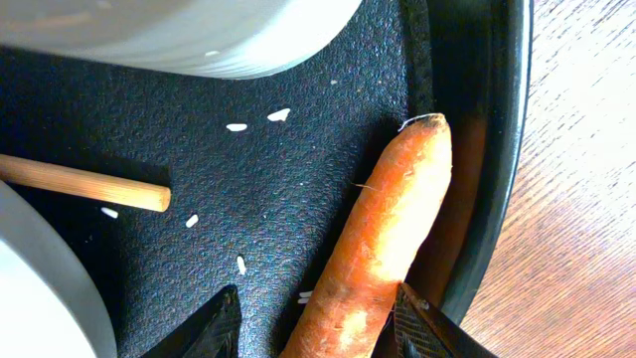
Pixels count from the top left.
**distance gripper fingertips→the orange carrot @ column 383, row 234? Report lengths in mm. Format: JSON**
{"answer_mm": 27}

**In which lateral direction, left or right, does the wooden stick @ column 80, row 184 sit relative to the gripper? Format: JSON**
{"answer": "left"}

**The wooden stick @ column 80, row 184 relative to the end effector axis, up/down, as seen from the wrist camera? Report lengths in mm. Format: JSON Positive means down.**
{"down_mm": -26}

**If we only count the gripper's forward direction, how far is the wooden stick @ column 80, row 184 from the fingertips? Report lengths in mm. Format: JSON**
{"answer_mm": 19}

